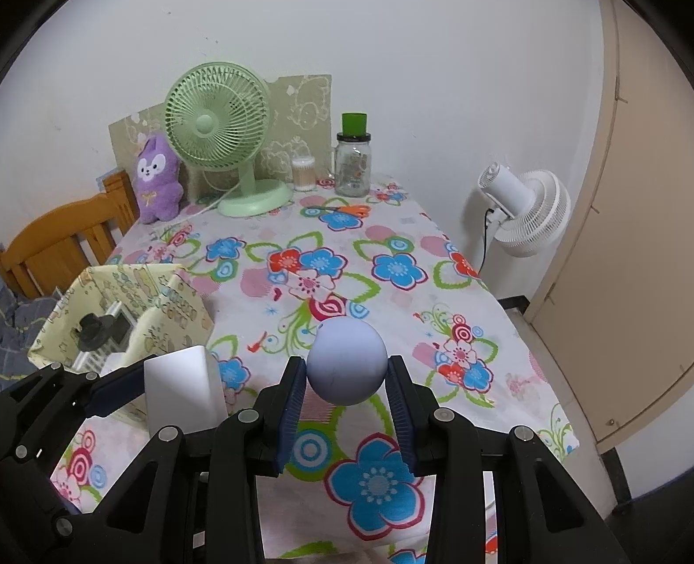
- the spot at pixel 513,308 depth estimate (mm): 1297
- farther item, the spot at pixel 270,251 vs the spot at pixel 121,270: spot at pixel 270,251
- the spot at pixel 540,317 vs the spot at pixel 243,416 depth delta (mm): 1062
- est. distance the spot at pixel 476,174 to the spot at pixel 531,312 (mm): 889
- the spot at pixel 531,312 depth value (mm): 1195
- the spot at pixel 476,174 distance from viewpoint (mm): 737
